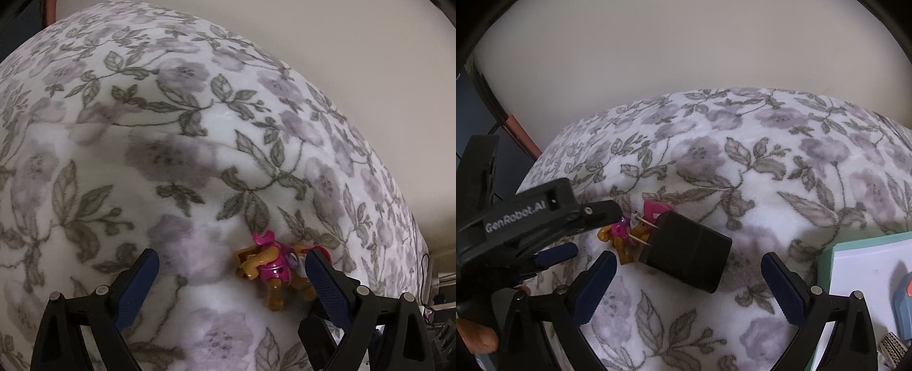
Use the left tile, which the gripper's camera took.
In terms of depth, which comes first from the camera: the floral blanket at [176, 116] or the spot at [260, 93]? the floral blanket at [176, 116]
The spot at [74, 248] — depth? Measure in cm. 9.3 cm
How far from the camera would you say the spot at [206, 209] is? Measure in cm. 13.7 cm
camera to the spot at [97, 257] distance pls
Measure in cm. 9.8 cm
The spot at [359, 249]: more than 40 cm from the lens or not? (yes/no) no
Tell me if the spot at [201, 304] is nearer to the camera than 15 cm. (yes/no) yes
